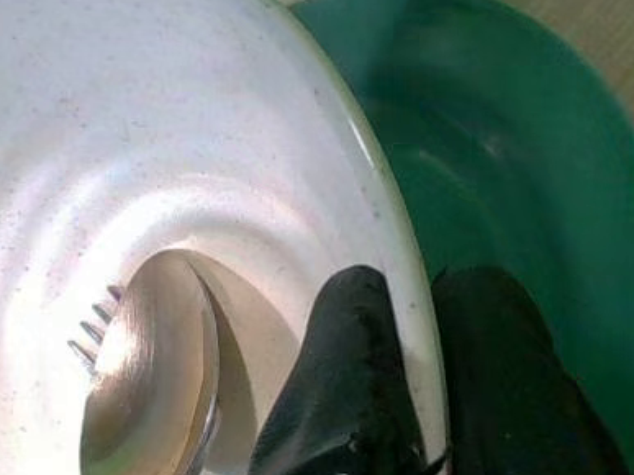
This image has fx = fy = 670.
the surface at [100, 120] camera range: 6.1 inches.
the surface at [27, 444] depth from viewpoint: 6.9 inches.
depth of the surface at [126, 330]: 6.1 inches.
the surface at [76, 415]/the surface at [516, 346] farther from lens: The surface at [76, 415].
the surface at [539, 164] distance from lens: 6.3 inches.
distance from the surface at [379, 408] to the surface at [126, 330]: 4.0 inches.
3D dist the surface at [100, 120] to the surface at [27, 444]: 3.4 inches.
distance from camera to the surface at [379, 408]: 2.5 inches.
